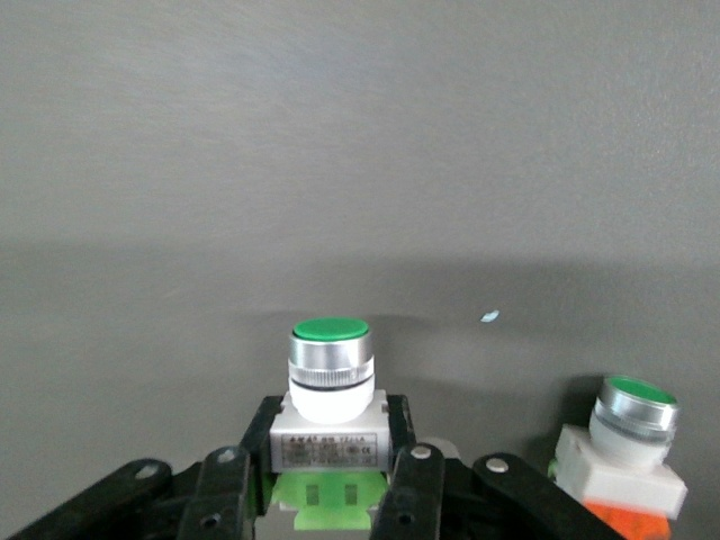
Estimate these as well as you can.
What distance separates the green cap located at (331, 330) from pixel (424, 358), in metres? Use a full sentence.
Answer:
The 3D distance between the green cap located at (331, 330) and pixel (424, 358) comes to 0.059 metres.
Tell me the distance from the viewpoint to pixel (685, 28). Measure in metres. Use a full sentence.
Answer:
Pixel (685, 28) appears at a camera distance of 0.157 metres.
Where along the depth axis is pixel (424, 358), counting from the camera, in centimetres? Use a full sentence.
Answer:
Relative to the camera, pixel (424, 358) sits at a depth of 18.8 centimetres.
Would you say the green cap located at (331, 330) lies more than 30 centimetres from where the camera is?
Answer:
Nope
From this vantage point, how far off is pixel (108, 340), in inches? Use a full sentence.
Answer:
The depth of pixel (108, 340) is 7.6 inches.
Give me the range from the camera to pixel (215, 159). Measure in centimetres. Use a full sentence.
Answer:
Pixel (215, 159) is at a depth of 17.4 centimetres.
